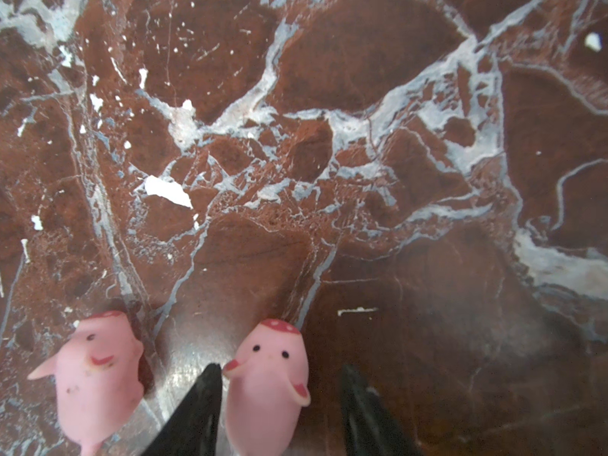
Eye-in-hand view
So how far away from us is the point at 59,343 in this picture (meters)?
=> about 0.118 meters
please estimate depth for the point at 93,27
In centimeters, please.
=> about 12.9 centimeters
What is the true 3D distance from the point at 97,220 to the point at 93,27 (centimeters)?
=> about 9.9 centimeters
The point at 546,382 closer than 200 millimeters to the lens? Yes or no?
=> yes
